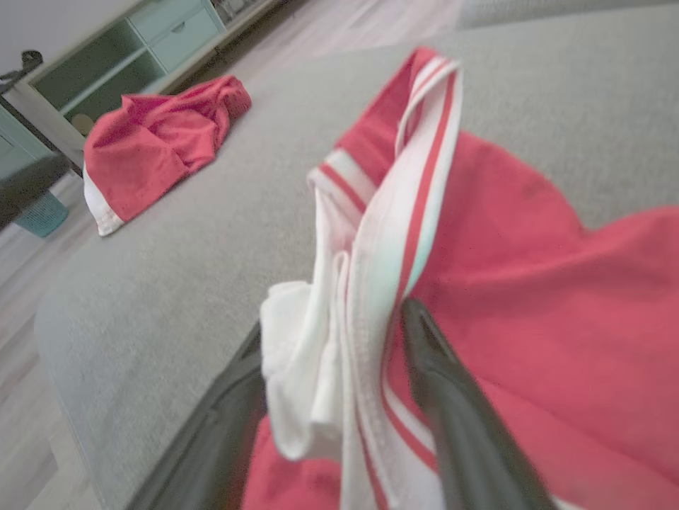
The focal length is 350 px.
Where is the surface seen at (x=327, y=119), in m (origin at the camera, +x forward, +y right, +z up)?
(0.302, -0.010, 0.114)

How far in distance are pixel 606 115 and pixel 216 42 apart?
7.668 ft

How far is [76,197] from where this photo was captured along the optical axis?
1.871m

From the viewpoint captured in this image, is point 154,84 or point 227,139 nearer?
point 227,139

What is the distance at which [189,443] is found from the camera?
6.3 centimetres

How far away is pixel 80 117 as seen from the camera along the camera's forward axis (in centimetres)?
177.1

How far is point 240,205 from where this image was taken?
274mm

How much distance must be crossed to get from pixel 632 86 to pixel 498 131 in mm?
67

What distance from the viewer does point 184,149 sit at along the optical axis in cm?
35.9

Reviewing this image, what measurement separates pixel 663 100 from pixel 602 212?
0.256 feet

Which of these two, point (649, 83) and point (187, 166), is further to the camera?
point (187, 166)

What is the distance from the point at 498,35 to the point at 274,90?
0.819 ft

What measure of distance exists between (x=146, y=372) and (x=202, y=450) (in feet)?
0.611

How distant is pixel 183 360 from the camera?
203mm

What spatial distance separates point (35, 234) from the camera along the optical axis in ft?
5.721

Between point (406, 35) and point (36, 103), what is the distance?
5.547 feet

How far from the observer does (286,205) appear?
9.61 inches

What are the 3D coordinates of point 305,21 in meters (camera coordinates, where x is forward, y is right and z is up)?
(2.140, -0.199, 1.374)

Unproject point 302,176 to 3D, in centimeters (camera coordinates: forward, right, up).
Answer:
(25.8, -2.7, 5.7)

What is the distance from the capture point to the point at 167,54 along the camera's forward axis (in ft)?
6.154

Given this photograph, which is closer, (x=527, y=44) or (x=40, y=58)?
(x=527, y=44)

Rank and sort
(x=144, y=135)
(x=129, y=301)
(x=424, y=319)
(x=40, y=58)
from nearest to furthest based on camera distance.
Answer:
1. (x=424, y=319)
2. (x=129, y=301)
3. (x=144, y=135)
4. (x=40, y=58)

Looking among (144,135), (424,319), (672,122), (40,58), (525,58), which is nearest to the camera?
(424,319)
